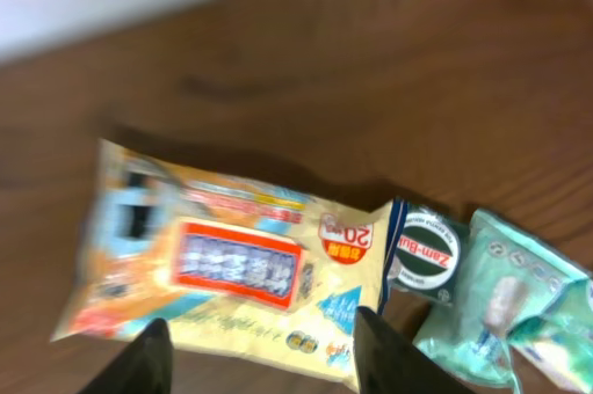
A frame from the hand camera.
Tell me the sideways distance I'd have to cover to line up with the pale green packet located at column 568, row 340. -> Roughly 226 mm to the right.
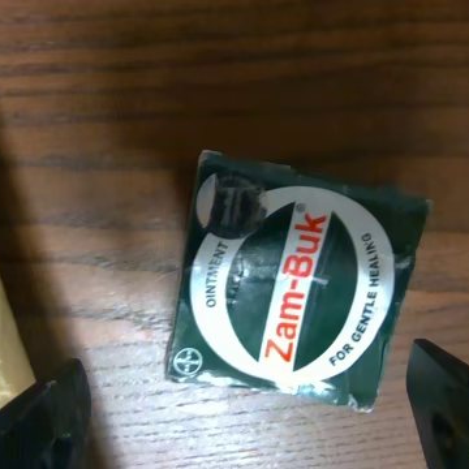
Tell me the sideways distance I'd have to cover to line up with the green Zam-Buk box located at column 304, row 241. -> Roughly 18 mm to the right.
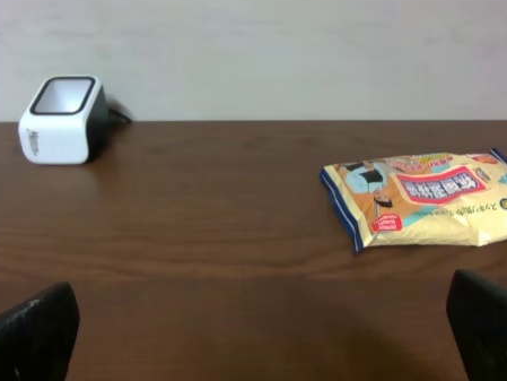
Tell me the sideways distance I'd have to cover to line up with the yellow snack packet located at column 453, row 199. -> Roughly 198 mm to the right.
